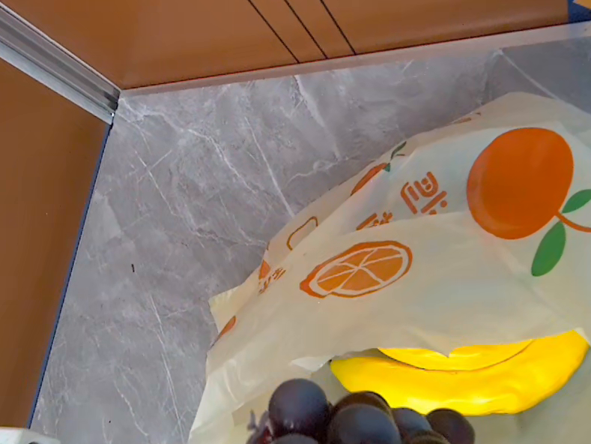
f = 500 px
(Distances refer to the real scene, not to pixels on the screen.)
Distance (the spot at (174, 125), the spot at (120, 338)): 264 mm.
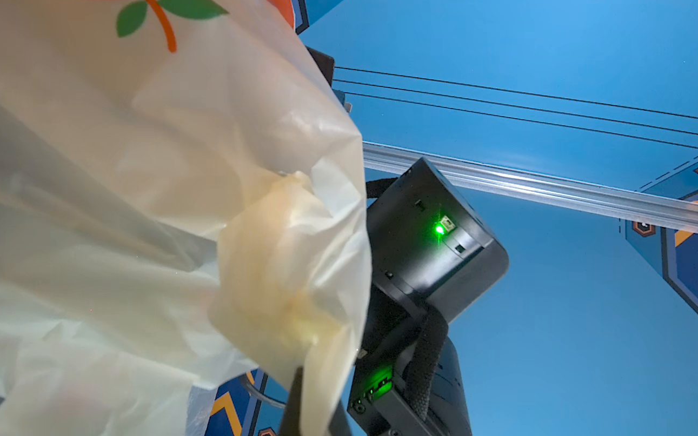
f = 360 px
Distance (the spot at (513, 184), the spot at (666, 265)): 322 mm.
